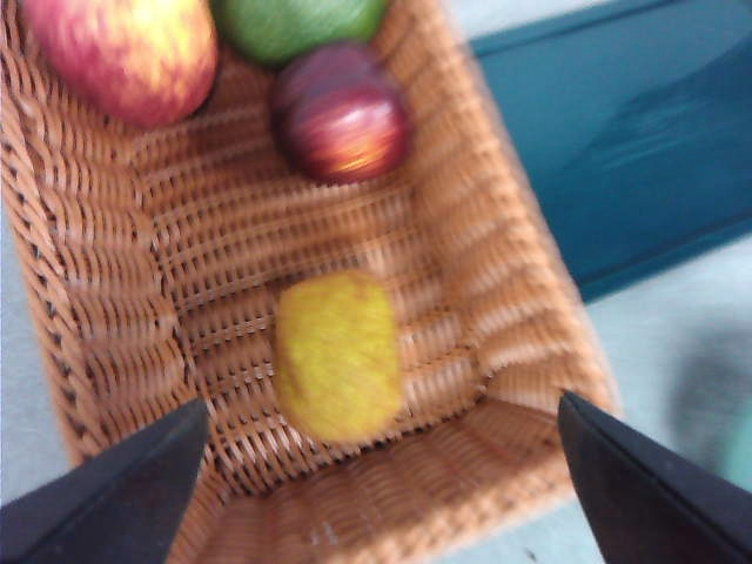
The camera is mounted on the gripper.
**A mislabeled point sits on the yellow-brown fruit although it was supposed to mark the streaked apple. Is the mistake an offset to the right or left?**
right

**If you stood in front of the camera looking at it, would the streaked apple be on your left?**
no

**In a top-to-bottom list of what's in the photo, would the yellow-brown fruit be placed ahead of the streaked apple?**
no

